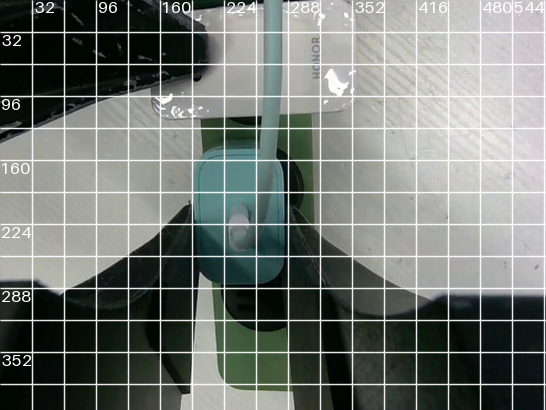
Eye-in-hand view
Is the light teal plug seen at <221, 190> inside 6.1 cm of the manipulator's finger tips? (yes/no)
yes
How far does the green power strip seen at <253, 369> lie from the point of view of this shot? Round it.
~17 cm
